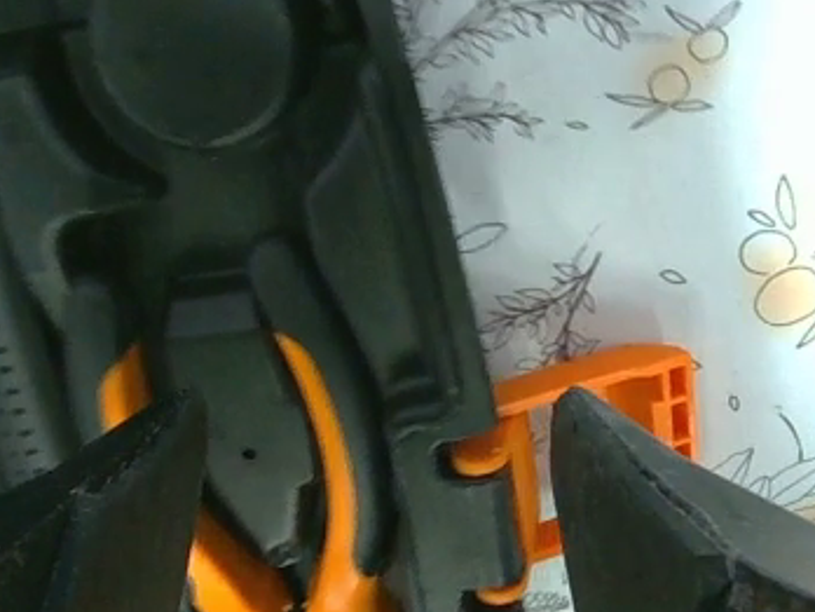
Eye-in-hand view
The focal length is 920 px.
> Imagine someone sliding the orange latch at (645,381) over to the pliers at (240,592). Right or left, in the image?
left
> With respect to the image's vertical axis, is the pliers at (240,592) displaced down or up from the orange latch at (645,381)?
down
